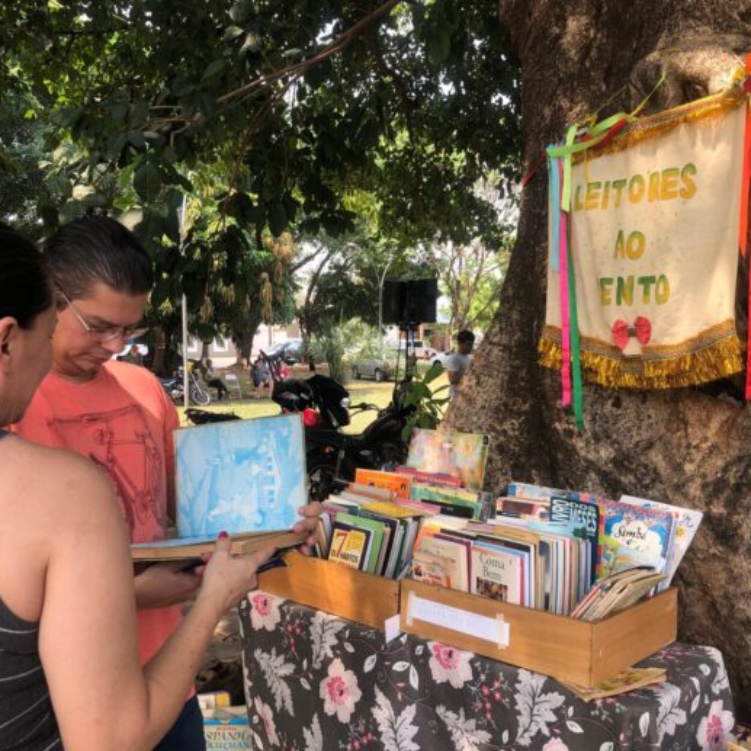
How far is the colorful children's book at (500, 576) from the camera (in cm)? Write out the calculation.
Endpoints: (491, 543), (491, 598)
True size ≈ 13.9 cm
Apparent size = 598 − 543 = 55 px
Focal length ≈ 780 px
Depth = focal length × true size / apparent size = 780 × 13.9 / 55 = 197.1 cm
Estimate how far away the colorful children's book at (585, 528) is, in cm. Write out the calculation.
Endpoints: (593, 499), (591, 583)
True size ≈ 22.7 cm
Apparent size = √((593 − 591)² + (583 − 499)²) = 84 px
Depth = focal length × true size / apparent size = 780 × 22.7 / 84 = 210.8 cm
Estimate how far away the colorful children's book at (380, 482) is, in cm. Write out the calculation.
Endpoints: (354, 478), (410, 487)
True size ≈ 19.2 cm
Apparent size = √((410 − 354)² + (487 − 478)²) = 57 px
Depth = focal length × true size / apparent size = 780 × 19.2 / 57 = 262.7 cm
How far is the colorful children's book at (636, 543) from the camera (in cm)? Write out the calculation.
Endpoints: (598, 538), (674, 538)
True size ≈ 20.2 cm
Apparent size = 674 − 598 = 76 px
Depth = focal length × true size / apparent size = 780 × 20.2 / 76 = 207.3 cm
